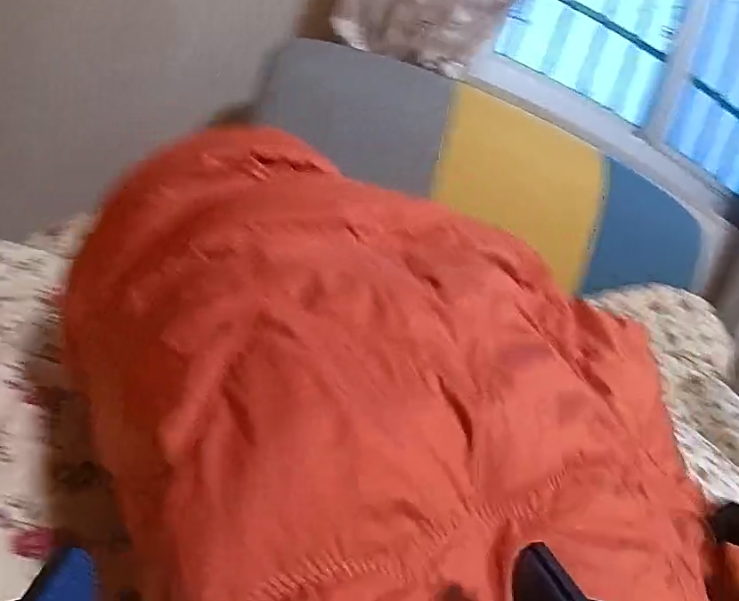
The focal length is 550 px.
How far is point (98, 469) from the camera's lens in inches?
9.20

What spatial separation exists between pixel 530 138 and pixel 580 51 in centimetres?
66.1

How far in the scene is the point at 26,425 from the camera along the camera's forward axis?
240 mm

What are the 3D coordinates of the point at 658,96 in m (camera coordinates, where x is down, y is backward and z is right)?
(-0.640, -1.401, 0.864)

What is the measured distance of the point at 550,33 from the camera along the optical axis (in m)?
1.48

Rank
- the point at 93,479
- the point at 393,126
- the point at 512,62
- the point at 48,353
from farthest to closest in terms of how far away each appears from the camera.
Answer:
the point at 512,62
the point at 393,126
the point at 48,353
the point at 93,479

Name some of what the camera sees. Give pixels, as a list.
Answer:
- orange-red padded jacket [351, 448]

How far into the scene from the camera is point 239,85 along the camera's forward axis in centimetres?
126.9

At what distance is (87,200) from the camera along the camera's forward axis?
1.34 m

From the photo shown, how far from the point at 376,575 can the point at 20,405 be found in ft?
0.78

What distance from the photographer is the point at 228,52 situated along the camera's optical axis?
123.9 centimetres

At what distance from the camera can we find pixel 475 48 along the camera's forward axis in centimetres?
117.8

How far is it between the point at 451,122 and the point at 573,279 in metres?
0.42

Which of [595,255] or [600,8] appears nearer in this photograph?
[595,255]

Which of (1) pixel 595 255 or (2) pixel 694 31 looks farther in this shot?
(2) pixel 694 31

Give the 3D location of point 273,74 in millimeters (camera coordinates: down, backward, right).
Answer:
(-454, -1013, -175)

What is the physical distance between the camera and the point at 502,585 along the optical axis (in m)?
0.12

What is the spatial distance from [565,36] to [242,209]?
1639 mm
